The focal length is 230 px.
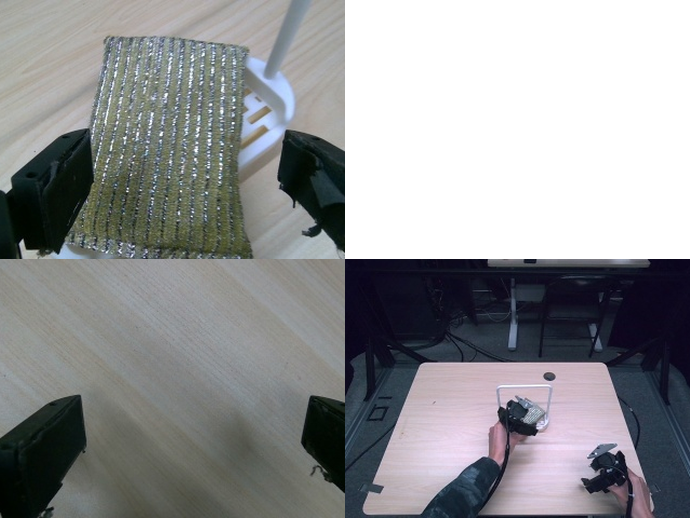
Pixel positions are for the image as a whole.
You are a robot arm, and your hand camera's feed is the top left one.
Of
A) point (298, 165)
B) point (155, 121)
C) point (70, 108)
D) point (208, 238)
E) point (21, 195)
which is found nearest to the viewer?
point (21, 195)

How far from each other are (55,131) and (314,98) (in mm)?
189

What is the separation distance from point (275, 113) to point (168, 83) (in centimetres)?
6.8

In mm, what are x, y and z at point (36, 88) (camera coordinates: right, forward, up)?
(-114, 191, 34)

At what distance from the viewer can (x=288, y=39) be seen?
11.6 cm

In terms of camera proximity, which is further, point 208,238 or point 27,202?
point 208,238

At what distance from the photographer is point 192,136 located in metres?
0.13

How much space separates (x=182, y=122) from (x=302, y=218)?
88 millimetres

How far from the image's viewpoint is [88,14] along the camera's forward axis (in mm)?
222

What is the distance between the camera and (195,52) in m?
0.14

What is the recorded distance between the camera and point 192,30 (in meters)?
0.20

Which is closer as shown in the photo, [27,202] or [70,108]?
[27,202]

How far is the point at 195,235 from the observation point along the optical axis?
10.8 cm

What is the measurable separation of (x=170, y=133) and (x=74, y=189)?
6.3 cm

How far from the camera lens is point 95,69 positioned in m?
0.19

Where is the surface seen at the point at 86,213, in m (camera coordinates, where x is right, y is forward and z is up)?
(-0.040, 0.106, -0.039)

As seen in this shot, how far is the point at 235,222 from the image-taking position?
111 millimetres
